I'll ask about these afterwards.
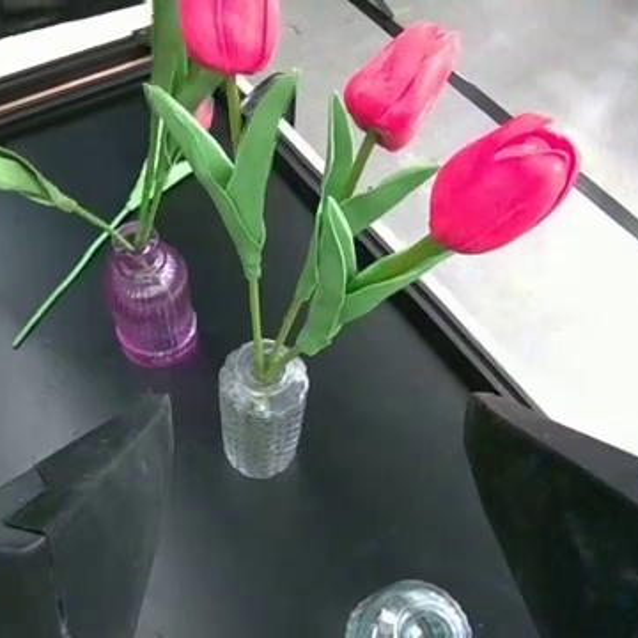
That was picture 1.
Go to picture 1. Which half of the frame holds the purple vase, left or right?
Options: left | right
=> left
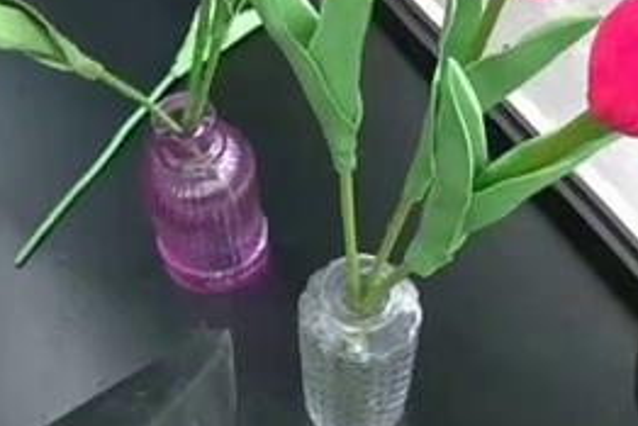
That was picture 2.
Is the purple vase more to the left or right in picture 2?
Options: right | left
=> left
